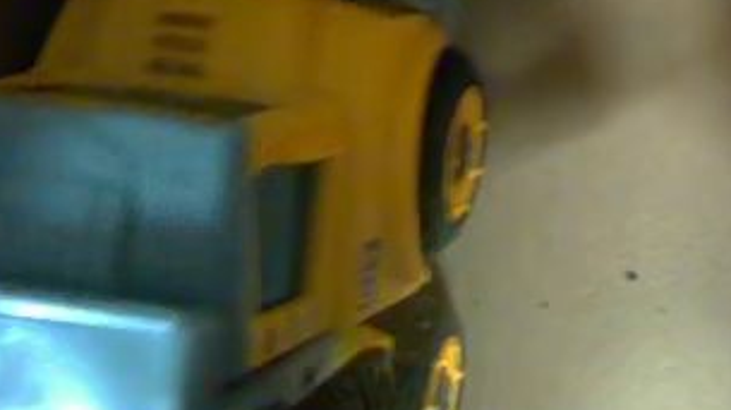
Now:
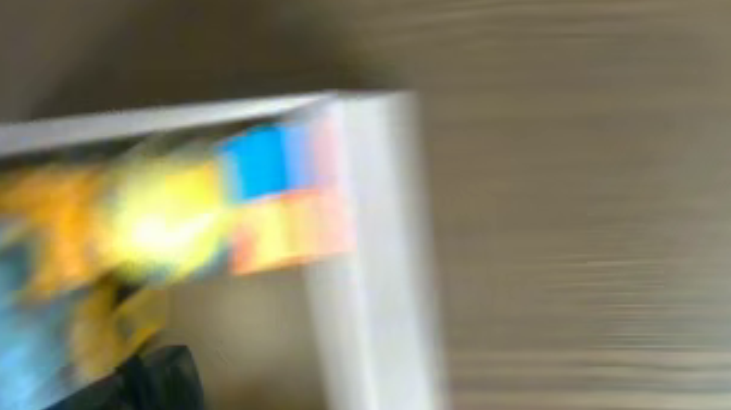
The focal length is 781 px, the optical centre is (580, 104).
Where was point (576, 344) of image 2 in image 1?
out of view
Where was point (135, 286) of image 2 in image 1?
[440, 314]
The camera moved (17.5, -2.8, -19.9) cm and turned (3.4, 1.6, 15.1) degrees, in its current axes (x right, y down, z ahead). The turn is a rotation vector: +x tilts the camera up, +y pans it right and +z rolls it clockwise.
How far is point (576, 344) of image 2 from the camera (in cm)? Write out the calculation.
Same point in image 1: out of view, so can't triangulate
Depth ≈ 33.9 cm
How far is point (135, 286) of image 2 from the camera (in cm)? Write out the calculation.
Same point in image 1: (440, 314)
Lens distortion: small
With the camera's turn undone = (440, 314) rotated by (-3.4, -1.6, -15.1) degrees = (482, 398)
Disparity in x = 482 − 135 = 347 px
Pixels from centre = 482 − 580 = -98 px
Depth = (focal length × move right − pixels from centre × move ahead) / disparity = (781 × 17.5 − (-98) × (-19.9)) / 347 = (13667.5 − 1950.2) / 347 = 11717.3 / 347 = 33.8 cm
